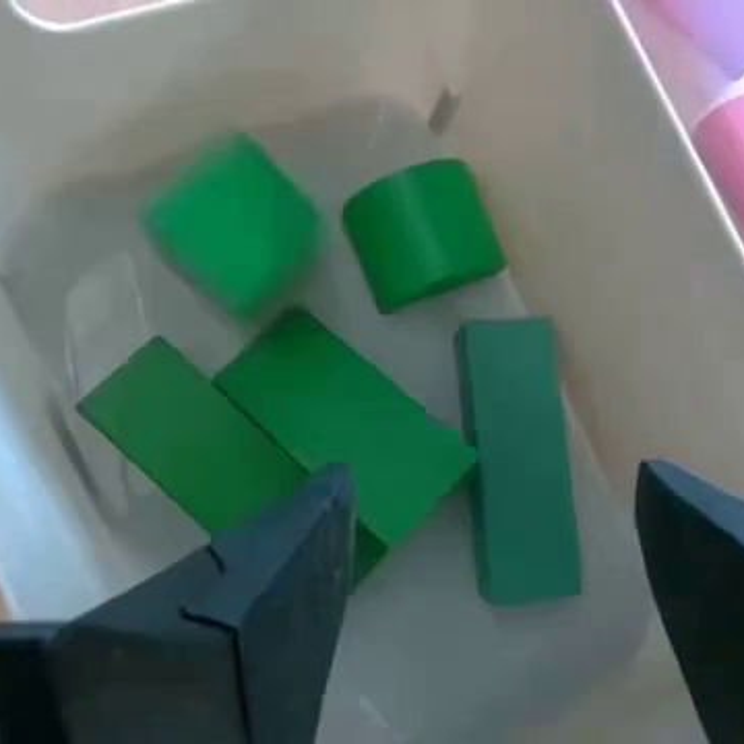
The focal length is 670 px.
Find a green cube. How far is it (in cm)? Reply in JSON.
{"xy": [230, 220], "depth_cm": 15.2}
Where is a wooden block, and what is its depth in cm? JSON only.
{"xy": [523, 519], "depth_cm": 17.3}
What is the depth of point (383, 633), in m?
0.175
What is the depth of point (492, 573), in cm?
17.0
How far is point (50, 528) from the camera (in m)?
0.137
